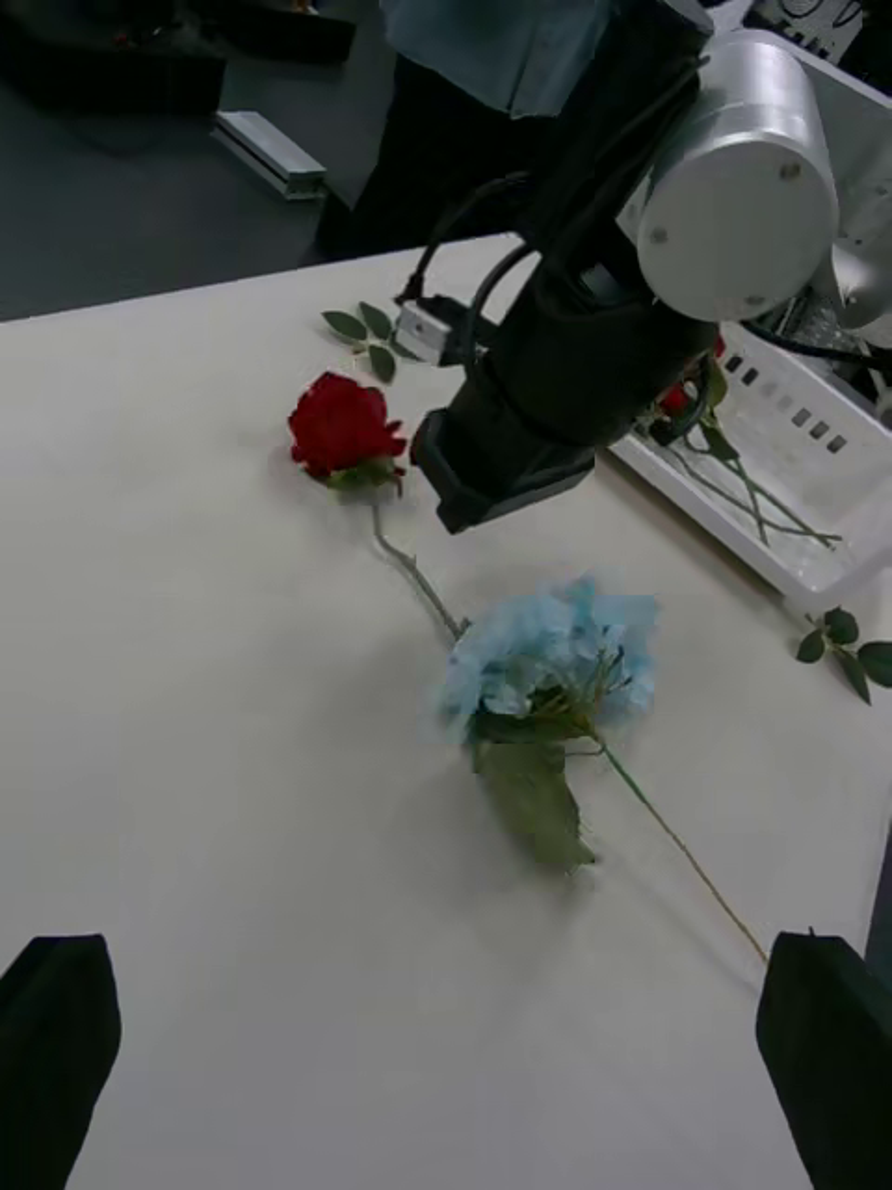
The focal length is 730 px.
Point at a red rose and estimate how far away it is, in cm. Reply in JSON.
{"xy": [333, 423], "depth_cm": 52.8}
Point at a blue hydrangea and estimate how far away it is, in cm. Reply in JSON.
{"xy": [603, 655], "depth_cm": 46.7}
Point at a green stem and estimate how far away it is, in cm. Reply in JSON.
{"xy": [617, 766], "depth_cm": 48.8}
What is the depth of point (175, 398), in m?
0.538
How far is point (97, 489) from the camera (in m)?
0.460
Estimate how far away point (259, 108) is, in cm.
280.2
